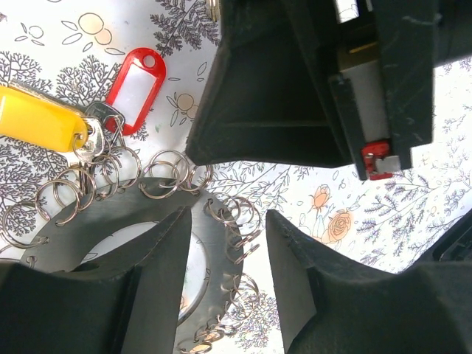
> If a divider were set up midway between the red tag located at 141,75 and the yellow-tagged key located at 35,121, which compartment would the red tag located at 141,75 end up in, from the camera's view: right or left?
Right.
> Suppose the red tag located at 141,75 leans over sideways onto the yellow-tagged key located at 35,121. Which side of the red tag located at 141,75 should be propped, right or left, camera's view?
Left.
